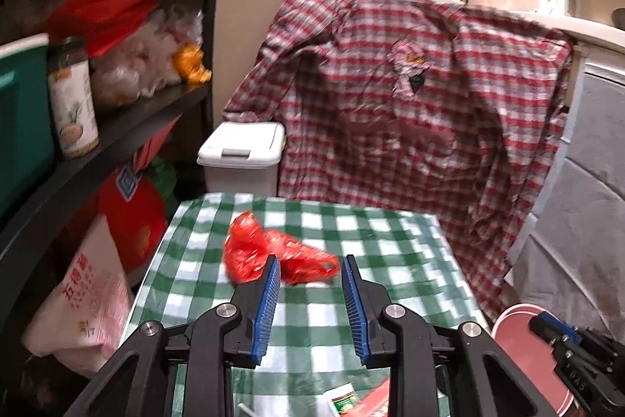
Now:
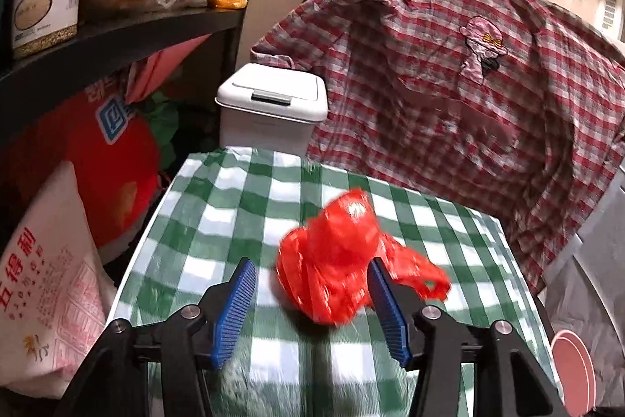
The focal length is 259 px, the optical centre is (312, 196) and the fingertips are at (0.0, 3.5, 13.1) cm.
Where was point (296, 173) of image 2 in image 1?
[249, 206]
